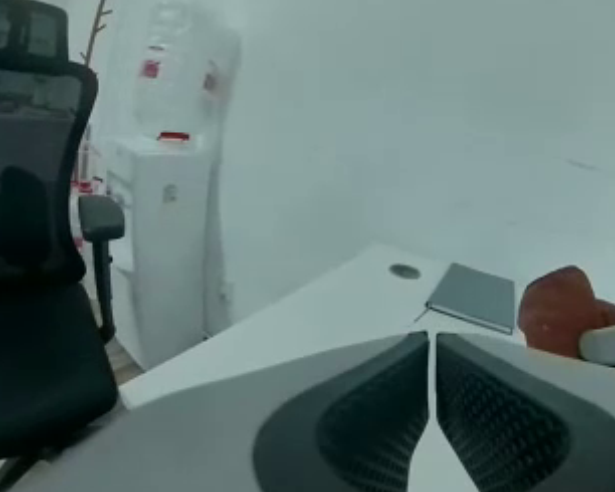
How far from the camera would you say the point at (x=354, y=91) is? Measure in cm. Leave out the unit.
76.6

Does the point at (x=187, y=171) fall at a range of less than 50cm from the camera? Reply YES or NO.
NO

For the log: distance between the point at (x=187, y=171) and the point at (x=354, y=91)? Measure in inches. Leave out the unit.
25.7

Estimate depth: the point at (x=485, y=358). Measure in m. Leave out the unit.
0.080

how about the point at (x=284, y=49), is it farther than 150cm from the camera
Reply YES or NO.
NO

